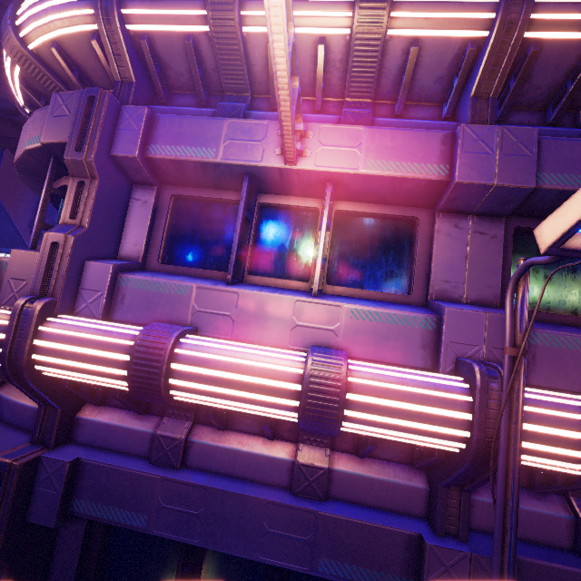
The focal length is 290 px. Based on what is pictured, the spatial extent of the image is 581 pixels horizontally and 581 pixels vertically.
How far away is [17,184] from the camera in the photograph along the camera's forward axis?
19.3m

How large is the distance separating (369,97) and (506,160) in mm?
2045

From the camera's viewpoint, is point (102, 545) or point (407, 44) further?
point (102, 545)

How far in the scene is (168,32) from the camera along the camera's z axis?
13.1 feet

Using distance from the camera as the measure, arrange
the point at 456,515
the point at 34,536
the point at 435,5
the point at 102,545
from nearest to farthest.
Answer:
the point at 456,515 < the point at 435,5 < the point at 34,536 < the point at 102,545

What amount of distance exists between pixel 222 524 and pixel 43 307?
10.6 feet

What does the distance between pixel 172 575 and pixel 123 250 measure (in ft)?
15.2

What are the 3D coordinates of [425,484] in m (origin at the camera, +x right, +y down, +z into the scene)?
(1.61, 2.31, 3.46)

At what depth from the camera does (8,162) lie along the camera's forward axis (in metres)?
18.6

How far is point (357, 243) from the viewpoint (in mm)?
4332

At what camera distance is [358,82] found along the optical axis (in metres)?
4.05

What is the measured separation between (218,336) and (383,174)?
2.93 meters

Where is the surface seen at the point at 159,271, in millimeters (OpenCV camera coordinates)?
(-1990, -282, 4406)

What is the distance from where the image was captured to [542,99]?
12.9 feet

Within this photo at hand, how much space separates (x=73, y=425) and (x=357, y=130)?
5.53m

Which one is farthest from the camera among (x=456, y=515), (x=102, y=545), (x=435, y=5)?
(x=102, y=545)

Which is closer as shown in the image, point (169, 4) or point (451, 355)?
point (451, 355)

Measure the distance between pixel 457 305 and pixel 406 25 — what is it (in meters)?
3.43

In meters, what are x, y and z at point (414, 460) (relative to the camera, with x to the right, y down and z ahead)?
(1.51, 2.07, 3.54)

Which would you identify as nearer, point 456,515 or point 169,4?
point 456,515

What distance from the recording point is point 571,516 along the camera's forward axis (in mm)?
3244

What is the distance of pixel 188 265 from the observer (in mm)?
4570

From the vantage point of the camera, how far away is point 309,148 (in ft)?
12.6
